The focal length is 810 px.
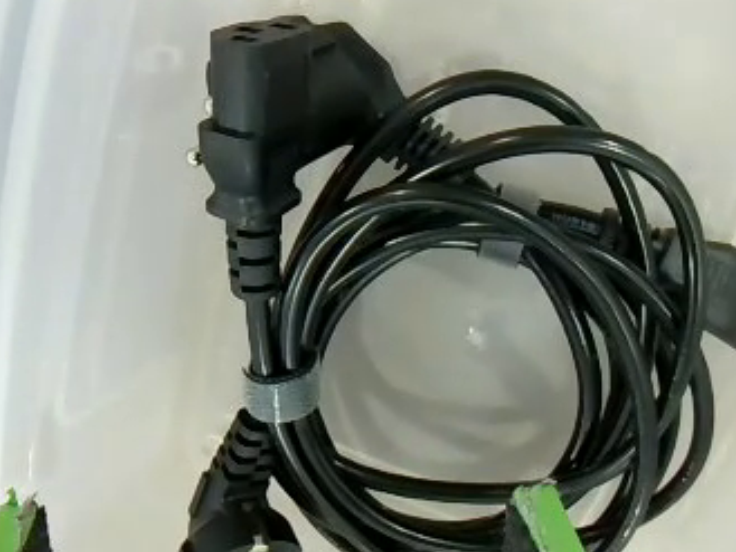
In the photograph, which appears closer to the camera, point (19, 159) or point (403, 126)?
point (19, 159)

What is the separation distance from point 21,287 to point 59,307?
17 mm

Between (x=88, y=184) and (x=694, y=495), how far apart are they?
208 millimetres

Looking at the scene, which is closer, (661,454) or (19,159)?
(19,159)

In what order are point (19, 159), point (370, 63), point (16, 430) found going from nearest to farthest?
point (19, 159) → point (16, 430) → point (370, 63)

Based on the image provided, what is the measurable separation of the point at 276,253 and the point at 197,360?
0.08 m

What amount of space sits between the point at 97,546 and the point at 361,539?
7.8cm

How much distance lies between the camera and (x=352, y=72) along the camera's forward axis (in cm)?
18.9

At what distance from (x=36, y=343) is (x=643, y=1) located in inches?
7.01

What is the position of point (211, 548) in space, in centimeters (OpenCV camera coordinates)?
(-4.3, 7.7, 21.7)

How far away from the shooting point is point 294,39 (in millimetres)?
165

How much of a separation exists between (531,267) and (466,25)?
0.224ft

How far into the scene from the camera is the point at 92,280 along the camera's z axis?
18.3 centimetres

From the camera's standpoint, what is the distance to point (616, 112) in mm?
216

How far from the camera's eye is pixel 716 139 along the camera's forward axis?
0.698ft

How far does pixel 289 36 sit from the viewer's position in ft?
0.54

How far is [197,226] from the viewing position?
0.22 meters

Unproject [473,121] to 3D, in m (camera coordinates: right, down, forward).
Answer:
(0.029, -0.042, 0.220)

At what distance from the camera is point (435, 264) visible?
23.1 centimetres

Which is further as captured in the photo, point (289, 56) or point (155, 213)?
point (155, 213)

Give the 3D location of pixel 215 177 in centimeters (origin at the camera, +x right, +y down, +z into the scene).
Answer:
(-3.2, -2.1, 16.8)

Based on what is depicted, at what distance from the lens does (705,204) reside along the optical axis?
8.56 inches

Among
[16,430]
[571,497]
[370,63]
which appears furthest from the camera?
[571,497]
